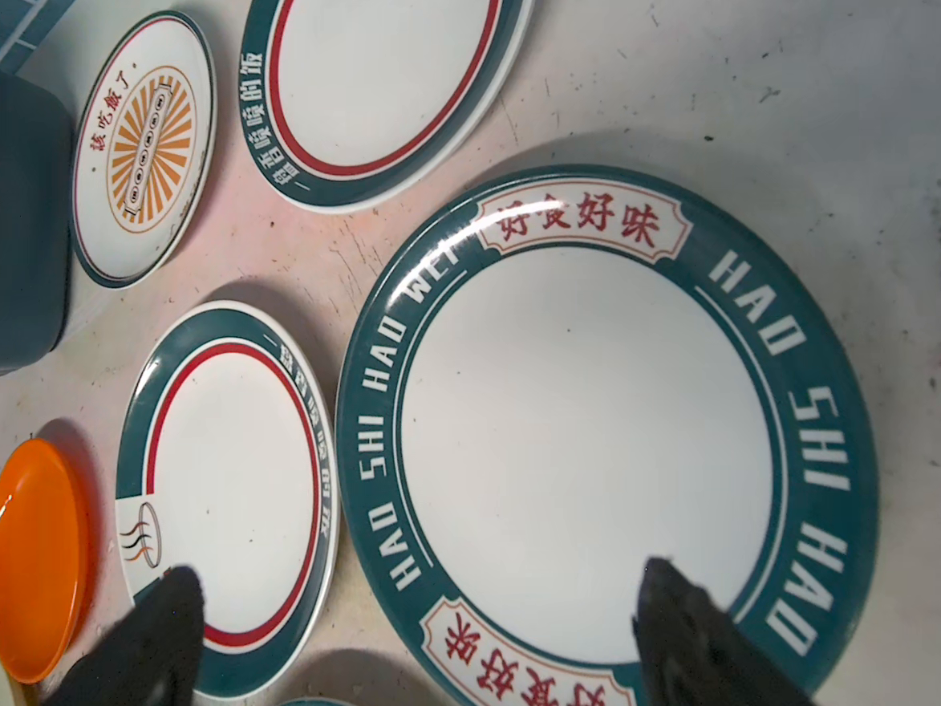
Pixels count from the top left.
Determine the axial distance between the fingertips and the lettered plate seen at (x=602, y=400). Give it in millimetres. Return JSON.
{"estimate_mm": 91}
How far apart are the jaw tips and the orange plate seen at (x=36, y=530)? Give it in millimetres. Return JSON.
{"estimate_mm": 443}
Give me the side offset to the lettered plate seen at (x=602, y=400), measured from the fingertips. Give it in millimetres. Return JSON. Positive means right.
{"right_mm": 70}
